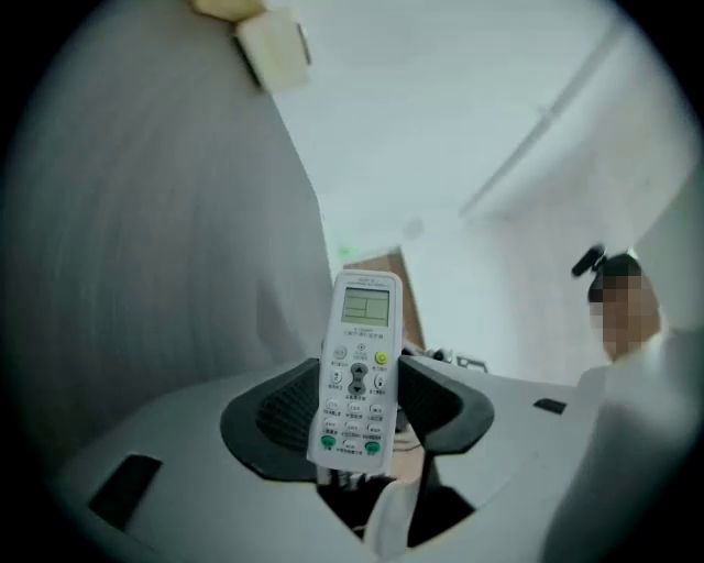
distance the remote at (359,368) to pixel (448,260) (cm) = 186.8
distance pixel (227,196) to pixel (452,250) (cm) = 194.6
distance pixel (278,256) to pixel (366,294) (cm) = 23.3
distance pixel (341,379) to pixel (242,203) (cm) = 23.6
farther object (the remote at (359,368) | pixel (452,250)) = pixel (452,250)
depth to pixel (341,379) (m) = 0.088
